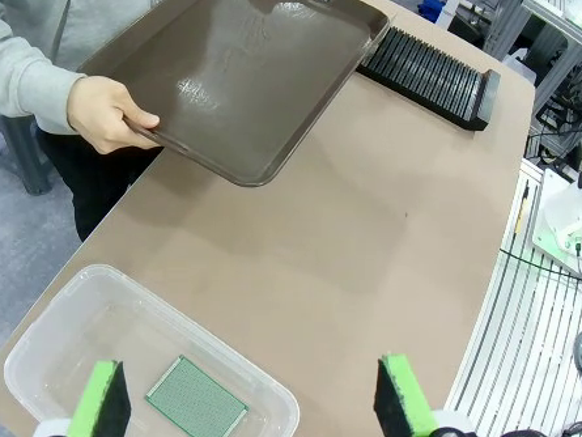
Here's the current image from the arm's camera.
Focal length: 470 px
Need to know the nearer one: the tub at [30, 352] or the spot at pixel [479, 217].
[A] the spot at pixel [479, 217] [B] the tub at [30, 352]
B
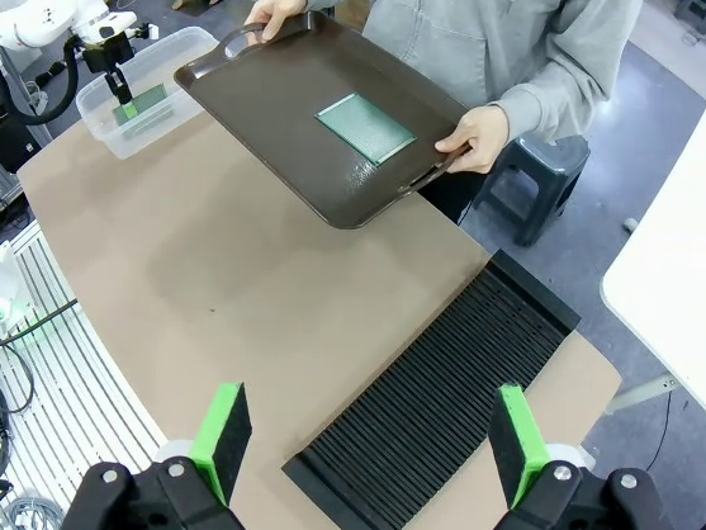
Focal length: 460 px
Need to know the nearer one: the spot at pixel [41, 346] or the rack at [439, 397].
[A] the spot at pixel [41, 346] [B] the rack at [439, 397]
B
